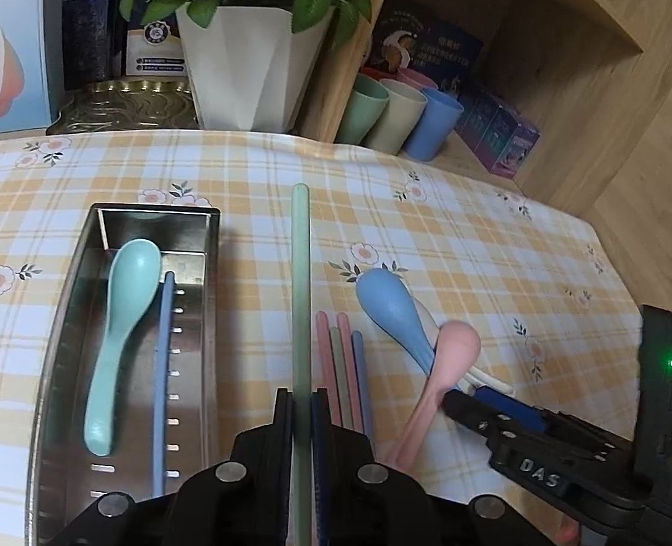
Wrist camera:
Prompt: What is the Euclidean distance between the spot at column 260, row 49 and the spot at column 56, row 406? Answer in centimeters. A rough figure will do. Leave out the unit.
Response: 34

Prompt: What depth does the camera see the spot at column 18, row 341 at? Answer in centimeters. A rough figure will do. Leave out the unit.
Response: 18

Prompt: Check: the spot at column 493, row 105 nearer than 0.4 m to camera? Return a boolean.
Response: false

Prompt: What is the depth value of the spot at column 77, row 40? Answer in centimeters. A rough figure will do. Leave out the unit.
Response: 39

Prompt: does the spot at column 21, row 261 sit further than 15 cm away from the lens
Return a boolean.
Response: true

